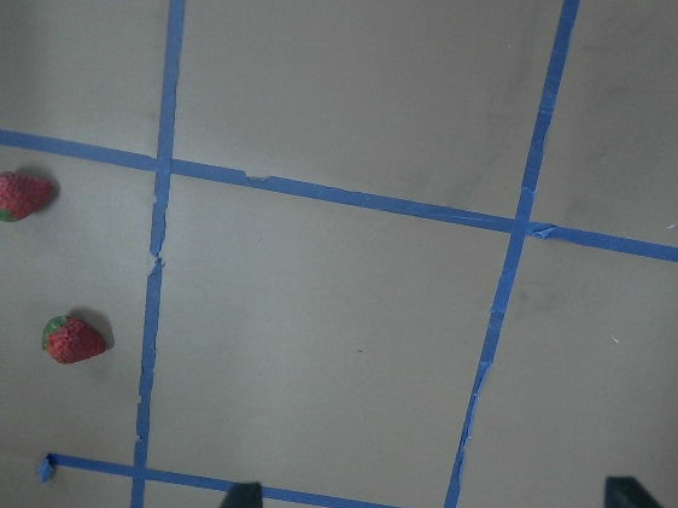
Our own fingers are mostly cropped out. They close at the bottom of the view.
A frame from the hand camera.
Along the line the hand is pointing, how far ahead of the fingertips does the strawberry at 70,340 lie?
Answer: 0.215 m
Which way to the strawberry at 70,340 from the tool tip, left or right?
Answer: Left
